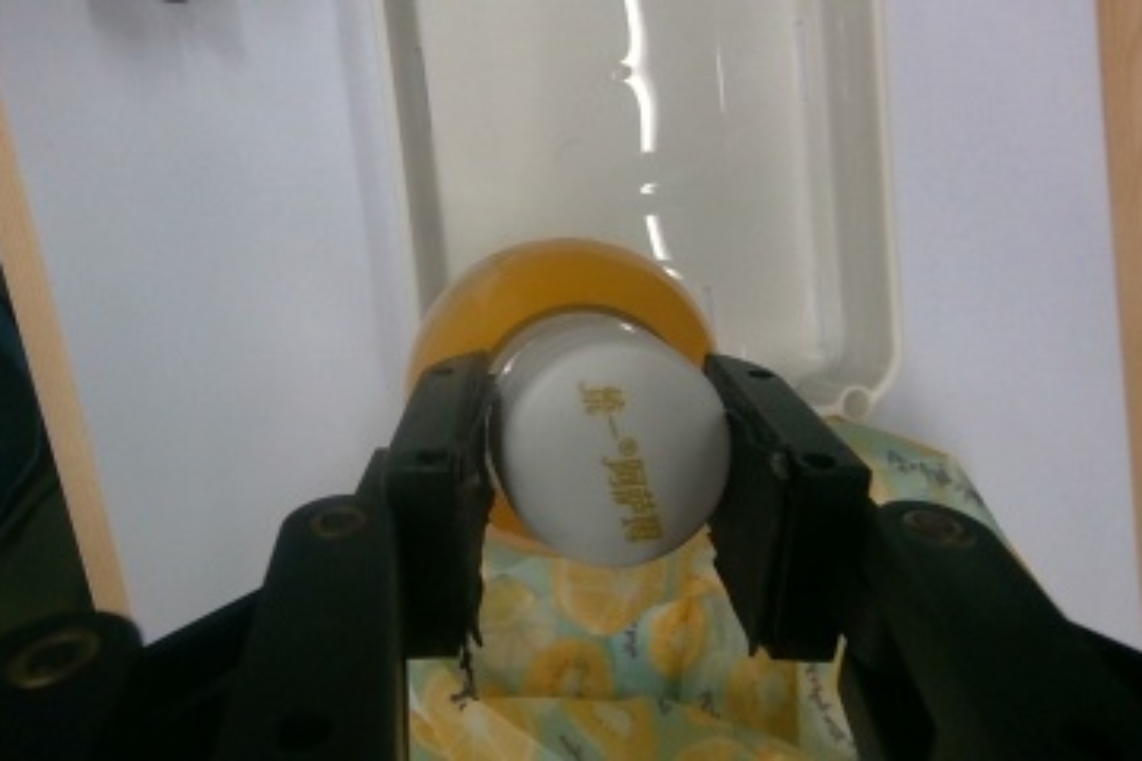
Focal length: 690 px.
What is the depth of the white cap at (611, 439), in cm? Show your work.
Real size ≈ 3.1 cm
Edge pixels: (493, 439), (728, 439)
Apparent size = 728 - 493 = 235 px
Distance from the camera = focal length × real size / apparent size = 690 × 3.1 / 235 = 9.1 cm
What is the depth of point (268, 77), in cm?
28.9
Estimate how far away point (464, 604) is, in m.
0.079
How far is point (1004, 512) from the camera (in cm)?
35.1
